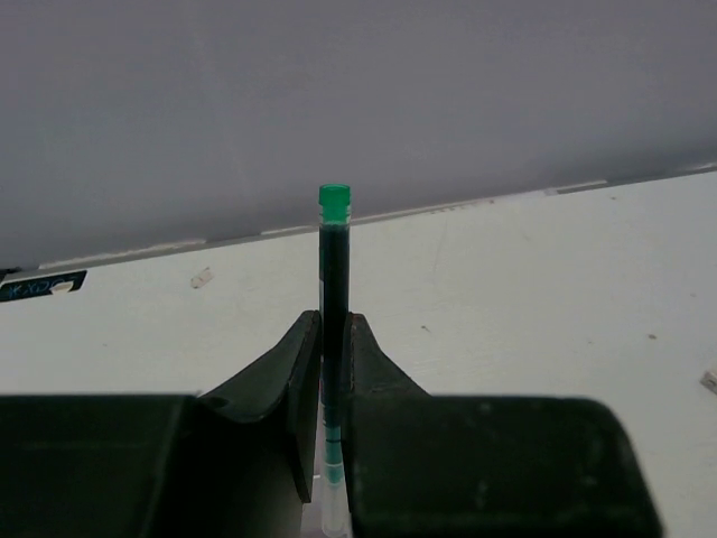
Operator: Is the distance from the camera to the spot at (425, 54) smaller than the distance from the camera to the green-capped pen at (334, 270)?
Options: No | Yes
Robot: No
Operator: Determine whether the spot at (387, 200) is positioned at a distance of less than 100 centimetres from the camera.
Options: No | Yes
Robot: Yes
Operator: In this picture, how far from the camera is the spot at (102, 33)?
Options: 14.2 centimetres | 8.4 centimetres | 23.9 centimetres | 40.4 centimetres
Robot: 40.4 centimetres
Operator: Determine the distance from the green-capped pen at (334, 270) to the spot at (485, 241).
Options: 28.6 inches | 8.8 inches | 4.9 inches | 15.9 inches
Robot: 15.9 inches
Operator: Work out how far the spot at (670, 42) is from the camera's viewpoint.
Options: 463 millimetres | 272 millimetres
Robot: 463 millimetres
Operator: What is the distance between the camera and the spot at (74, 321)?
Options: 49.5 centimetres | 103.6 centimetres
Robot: 49.5 centimetres
